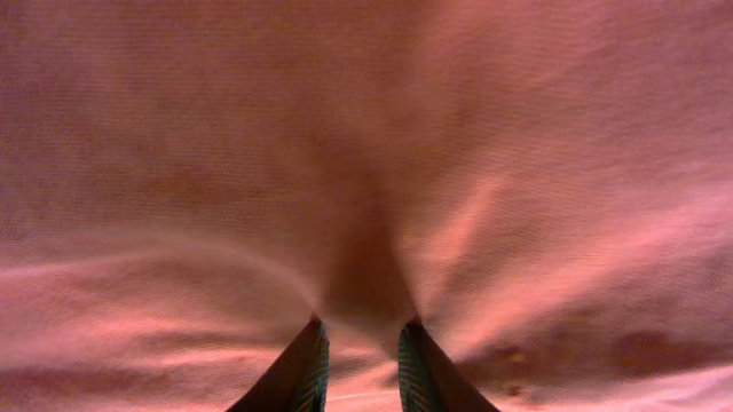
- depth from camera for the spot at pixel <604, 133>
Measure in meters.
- 0.068 m
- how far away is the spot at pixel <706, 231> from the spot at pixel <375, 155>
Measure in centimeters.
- 7.0 cm
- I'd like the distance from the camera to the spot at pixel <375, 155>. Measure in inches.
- 2.6 in
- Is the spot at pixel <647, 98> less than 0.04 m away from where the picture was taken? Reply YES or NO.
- NO
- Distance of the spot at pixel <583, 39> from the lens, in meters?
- 0.060 m
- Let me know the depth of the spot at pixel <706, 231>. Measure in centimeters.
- 7.5 cm
